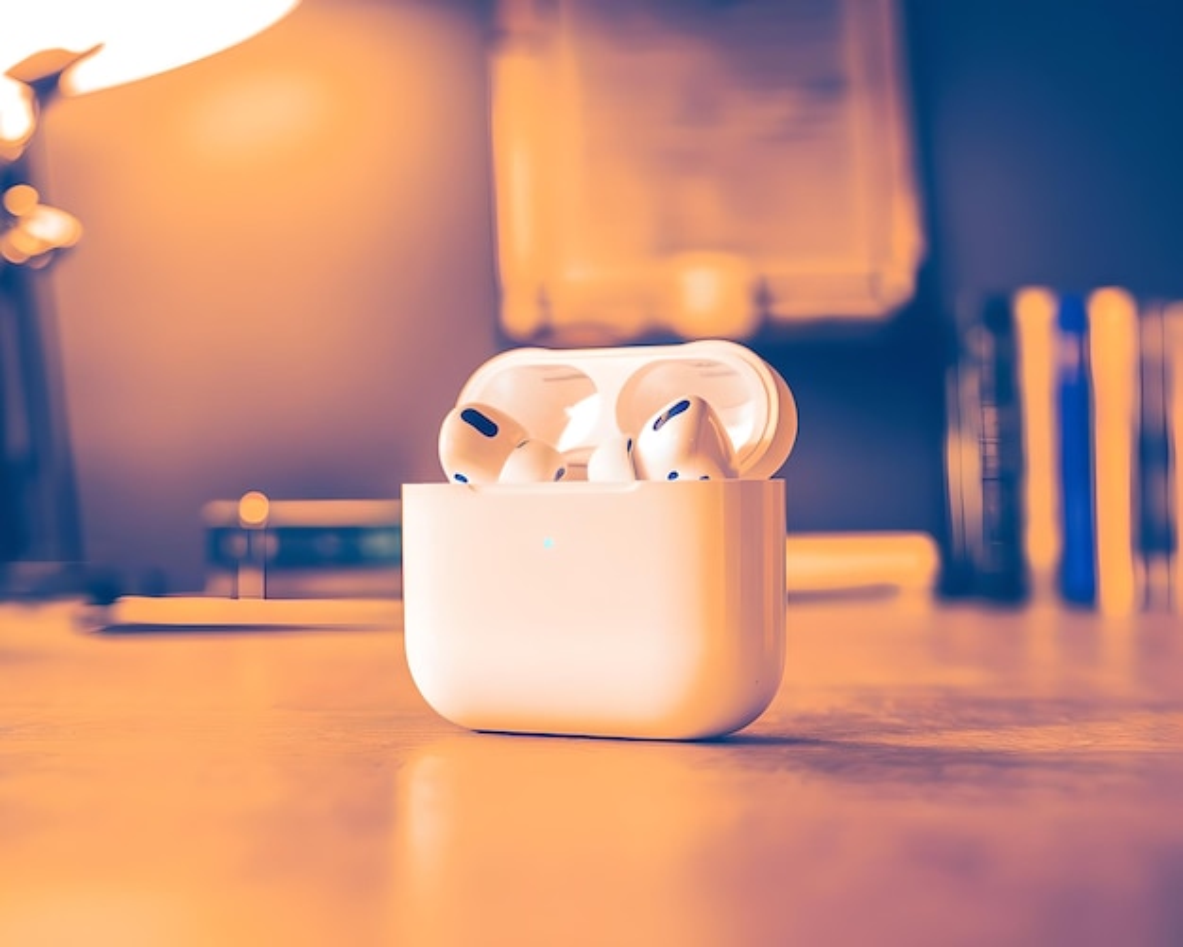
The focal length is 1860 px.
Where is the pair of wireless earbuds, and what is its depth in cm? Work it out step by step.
Pixel: (611, 460)
Endpoints: (441, 452), (728, 448)
Size in the image = √((728 − 441)² + (452 − 448)²) = 287 px
True size ≈ 4.3 cm
Distance from the camera = focal length × true size / size in the image = 1860 × 4.3 / 287 = 27.9 cm
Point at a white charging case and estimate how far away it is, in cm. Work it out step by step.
Pixel: (607, 556)
Endpoints: (467, 726), (766, 363)
Size in the image = √((766 − 467)² + (726 − 363)²) = 470 px
True size ≈ 6.8 cm
Distance from the camera = focal length × true size / size in the image = 1860 × 6.8 / 470 = 26.9 cm
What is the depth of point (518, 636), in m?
0.272
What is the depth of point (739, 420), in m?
0.283
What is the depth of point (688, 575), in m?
0.264
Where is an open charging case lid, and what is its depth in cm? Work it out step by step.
Pixel: (639, 392)
Endpoints: (465, 384), (794, 407)
Size in the image = √((794 − 465)² + (407 − 384)²) = 330 px
True size ≈ 5.1 cm
Distance from the camera = focal length × true size / size in the image = 1860 × 5.1 / 330 = 28.7 cm
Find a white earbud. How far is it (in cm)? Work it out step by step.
Pixel: (494, 448)
Endpoints: (441, 433), (565, 471)
Size in the image = √((565 − 441)² + (471 − 433)²) = 130 px
True size ≈ 2.0 cm
Distance from the camera = focal length × true size / size in the image = 1860 × 2.0 / 130 = 28.6 cm
